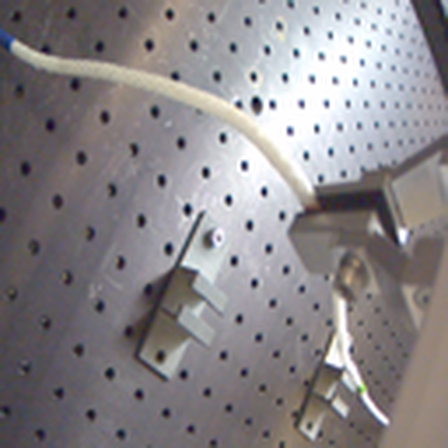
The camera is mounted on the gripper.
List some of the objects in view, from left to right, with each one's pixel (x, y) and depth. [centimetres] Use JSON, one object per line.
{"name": "gray metal bracket", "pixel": [176, 320], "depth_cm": 22.1}
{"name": "gray metal bracket", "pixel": [323, 400], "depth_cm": 32.5}

